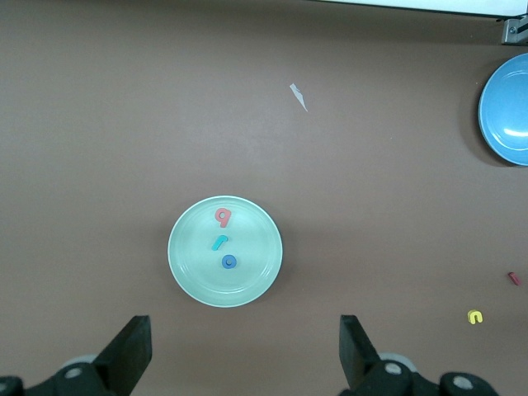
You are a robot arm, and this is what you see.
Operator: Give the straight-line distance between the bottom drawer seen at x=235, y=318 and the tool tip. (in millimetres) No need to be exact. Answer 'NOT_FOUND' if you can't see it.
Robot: NOT_FOUND
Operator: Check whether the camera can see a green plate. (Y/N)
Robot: Y
